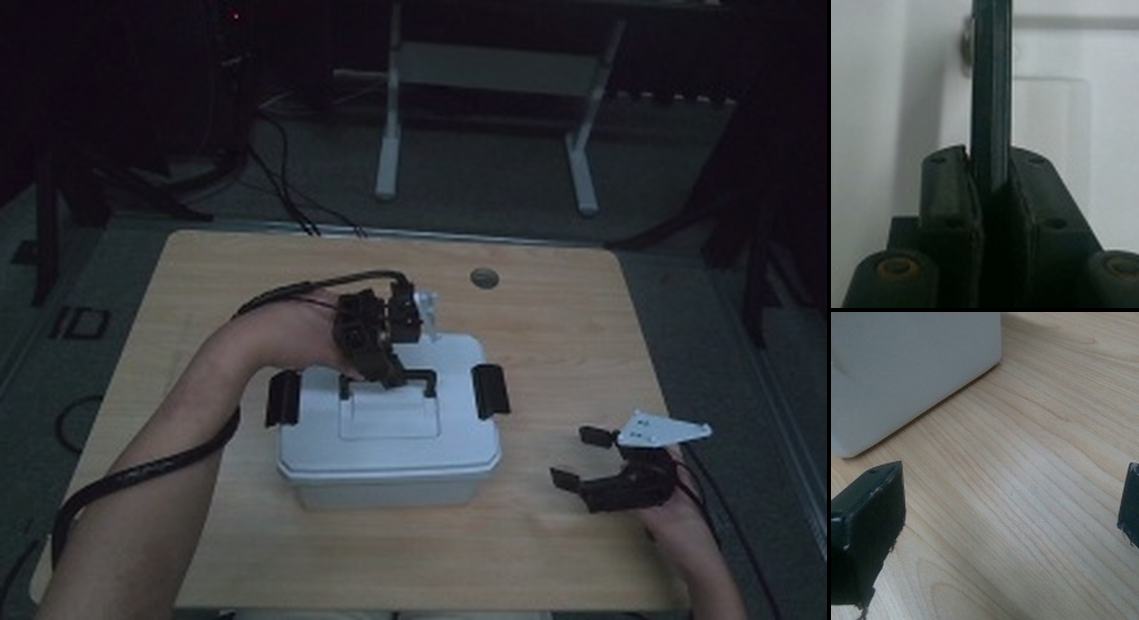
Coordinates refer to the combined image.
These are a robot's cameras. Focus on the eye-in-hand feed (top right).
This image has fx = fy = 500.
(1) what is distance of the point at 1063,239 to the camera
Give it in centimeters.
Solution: 7.9 cm
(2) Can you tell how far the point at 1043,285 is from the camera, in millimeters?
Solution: 79 mm
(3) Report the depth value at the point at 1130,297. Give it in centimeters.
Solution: 6.8 cm
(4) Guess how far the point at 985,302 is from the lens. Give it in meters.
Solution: 0.089 m
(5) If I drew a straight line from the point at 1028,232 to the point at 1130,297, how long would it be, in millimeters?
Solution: 18 mm
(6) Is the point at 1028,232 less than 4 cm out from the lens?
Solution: no
